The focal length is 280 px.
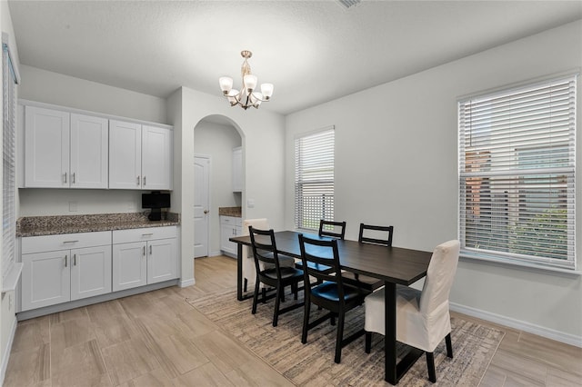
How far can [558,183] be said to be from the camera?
255 cm

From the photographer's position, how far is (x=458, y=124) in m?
3.16

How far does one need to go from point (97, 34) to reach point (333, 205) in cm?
363

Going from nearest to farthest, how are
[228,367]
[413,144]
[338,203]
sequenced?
1. [228,367]
2. [413,144]
3. [338,203]

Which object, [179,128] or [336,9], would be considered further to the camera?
[179,128]

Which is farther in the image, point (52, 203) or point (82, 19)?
point (52, 203)

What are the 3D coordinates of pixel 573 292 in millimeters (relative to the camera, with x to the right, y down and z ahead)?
(2518, 888, 2473)

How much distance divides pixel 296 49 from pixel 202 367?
309cm

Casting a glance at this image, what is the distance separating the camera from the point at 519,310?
108 inches

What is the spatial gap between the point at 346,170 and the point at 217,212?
302cm

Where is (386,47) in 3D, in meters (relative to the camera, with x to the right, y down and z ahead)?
(1.00, -1.54, 2.92)

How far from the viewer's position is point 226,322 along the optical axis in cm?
288

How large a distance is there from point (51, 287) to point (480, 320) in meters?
4.67

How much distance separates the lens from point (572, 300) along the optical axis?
97.5 inches

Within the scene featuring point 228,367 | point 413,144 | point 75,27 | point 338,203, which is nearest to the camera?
point 228,367

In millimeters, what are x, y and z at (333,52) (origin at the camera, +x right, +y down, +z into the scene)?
(461, -1542, 3023)

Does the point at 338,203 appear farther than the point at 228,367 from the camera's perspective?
Yes

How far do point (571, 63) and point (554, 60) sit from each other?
129 mm

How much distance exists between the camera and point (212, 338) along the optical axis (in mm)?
2580

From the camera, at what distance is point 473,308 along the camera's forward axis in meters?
3.03

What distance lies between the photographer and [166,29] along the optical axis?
2609mm

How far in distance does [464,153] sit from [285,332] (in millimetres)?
2745

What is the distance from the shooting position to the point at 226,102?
176 inches
